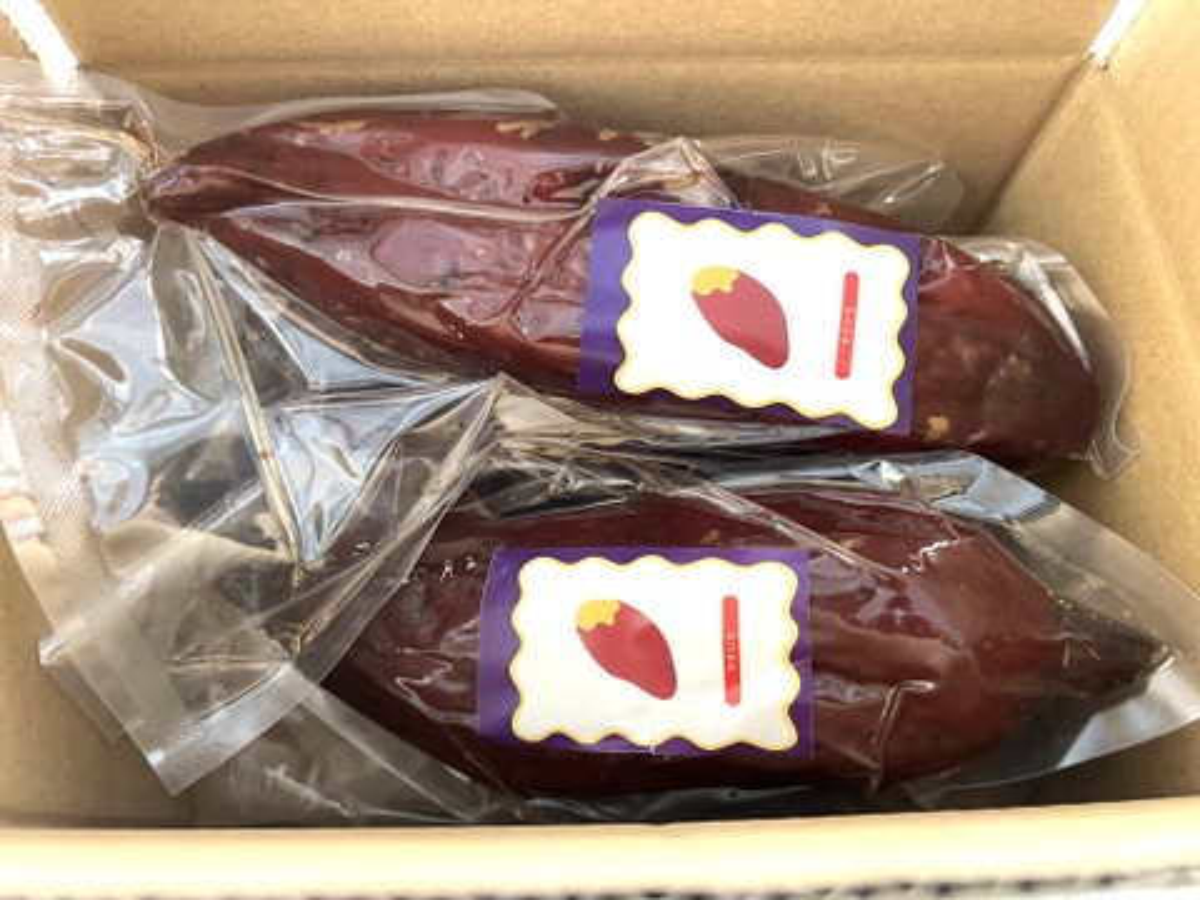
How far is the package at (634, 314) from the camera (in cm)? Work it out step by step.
Endpoints: (163, 170), (1123, 384)
Physical span: about 23.0 cm
Span in the image = sqrt((1123 - 163)^2 + (384 - 170)^2) = 984 px
Focal length: about 900 px
Distance from the camera = focal length * physical span / span in the image = 900 * 23.0 / 984 = 21.0 cm
